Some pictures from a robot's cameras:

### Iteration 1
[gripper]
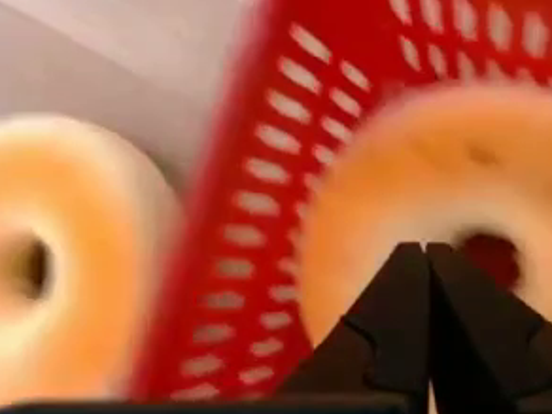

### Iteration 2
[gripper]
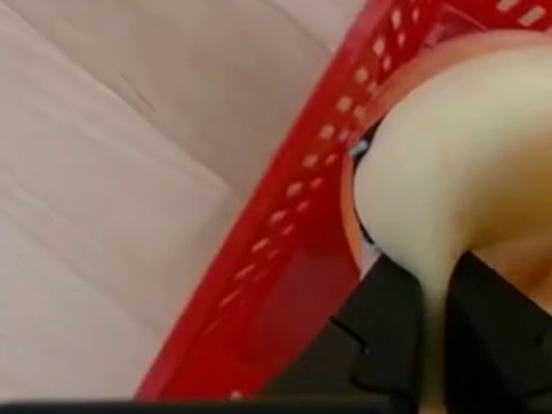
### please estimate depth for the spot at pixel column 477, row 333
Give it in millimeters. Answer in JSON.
{"answer_mm": 72}

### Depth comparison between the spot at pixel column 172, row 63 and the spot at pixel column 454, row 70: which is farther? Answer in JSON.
{"answer": "spot at pixel column 172, row 63"}

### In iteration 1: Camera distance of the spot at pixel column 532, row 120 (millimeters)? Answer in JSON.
{"answer_mm": 114}

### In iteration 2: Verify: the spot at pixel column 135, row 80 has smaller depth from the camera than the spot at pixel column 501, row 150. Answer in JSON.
{"answer": false}

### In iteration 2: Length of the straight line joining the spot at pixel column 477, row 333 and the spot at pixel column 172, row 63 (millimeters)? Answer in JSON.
{"answer_mm": 124}

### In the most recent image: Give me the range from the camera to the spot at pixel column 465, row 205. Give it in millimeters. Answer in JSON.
{"answer_mm": 94}

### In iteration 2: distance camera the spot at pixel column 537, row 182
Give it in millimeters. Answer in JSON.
{"answer_mm": 93}

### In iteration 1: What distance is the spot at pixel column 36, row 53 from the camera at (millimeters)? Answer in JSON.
{"answer_mm": 197}

